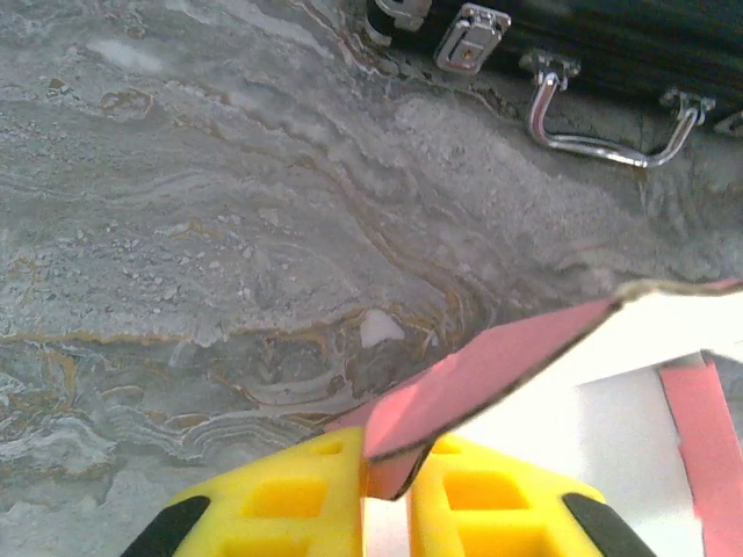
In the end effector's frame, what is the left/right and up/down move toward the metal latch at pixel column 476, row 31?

In the gripper's own frame, pointing the fingers straight at the metal latch at pixel column 476, row 31 calls for a shift of 0.045 meters right and 0.086 meters up.

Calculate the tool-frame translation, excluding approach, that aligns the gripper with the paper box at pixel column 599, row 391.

To line the gripper up with the paper box at pixel column 599, row 391 in its own frame, it should move 0.117 meters right and 0.087 meters down.

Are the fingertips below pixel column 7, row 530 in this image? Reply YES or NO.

NO.

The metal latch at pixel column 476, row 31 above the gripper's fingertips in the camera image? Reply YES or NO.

YES.

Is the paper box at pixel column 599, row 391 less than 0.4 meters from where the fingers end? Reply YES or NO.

YES

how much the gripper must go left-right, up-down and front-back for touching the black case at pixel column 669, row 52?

The arm brings its fingertips to the black case by translating the gripper 0.151 meters right, 0.077 meters up and 0.200 meters forward.

